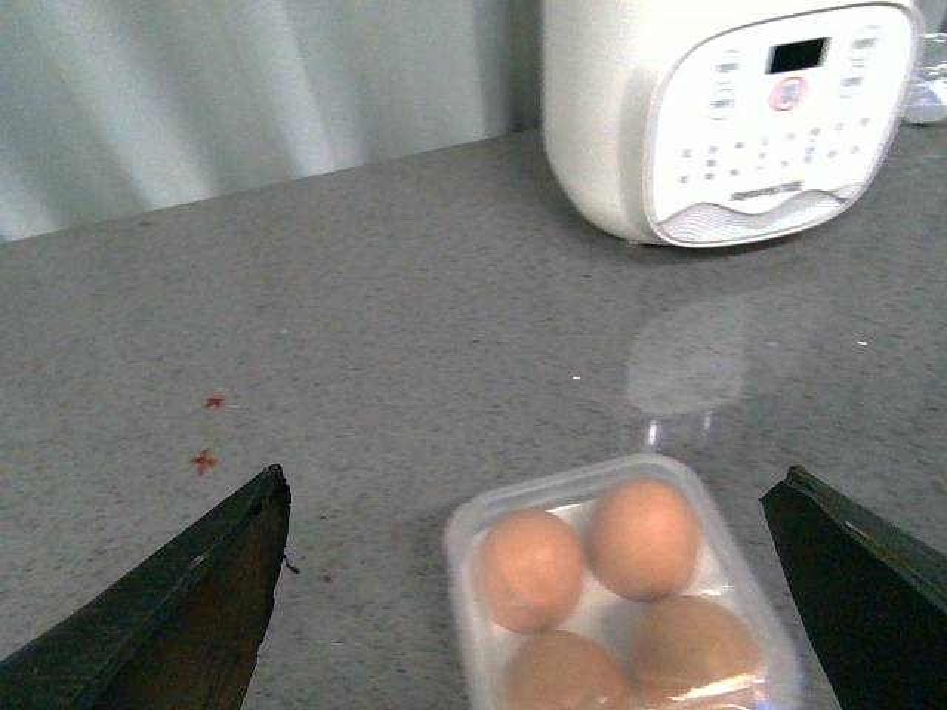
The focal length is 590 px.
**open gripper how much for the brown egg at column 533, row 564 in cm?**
Best guess: 3.5 centimetres.

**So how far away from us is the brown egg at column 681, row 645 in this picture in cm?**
Its depth is about 17.7 centimetres.

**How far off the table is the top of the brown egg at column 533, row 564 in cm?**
Its top is 6.0 centimetres up.

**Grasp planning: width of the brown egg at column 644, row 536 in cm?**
Looks like 3.8 centimetres.

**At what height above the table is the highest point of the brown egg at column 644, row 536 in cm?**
It reaches 5.9 centimetres.

